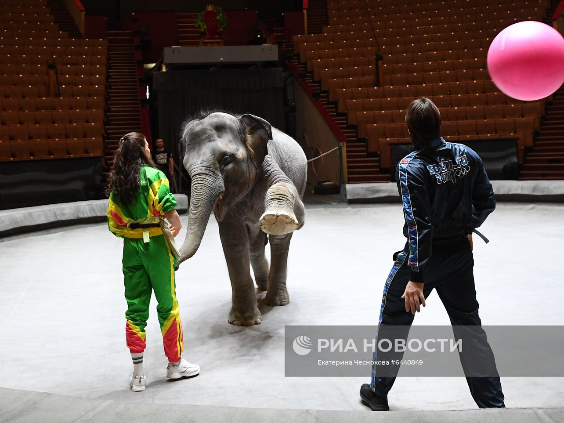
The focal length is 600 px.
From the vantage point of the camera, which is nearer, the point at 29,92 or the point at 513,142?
the point at 513,142

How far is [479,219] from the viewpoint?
2514mm

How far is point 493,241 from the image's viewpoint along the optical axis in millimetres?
6837

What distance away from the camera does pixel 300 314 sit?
14.3 ft

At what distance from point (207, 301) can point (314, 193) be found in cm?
854

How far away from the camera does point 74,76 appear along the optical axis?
14.1m

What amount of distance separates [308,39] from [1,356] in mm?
13874

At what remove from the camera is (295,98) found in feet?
54.1

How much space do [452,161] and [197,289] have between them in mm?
3281

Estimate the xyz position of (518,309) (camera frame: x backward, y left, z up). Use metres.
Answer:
(-4.16, -1.65, -0.69)

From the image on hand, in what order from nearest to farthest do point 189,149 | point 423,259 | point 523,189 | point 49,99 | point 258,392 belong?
point 423,259, point 258,392, point 189,149, point 523,189, point 49,99

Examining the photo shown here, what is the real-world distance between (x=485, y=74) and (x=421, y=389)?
39.3 ft

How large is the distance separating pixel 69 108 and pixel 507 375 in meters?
11.6

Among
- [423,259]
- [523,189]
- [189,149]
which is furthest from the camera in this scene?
[523,189]

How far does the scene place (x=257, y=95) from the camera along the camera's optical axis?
1454 centimetres

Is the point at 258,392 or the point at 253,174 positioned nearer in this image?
the point at 258,392

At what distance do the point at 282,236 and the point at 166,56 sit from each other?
1021cm

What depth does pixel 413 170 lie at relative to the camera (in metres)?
2.40

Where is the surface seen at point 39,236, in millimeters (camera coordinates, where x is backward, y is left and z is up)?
(-8492, 3448, -350)

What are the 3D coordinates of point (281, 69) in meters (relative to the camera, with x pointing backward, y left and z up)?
(-14.56, 0.01, 3.48)

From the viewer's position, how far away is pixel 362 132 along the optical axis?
12.9 metres

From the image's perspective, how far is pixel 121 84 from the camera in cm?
1607

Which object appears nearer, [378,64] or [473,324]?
[473,324]
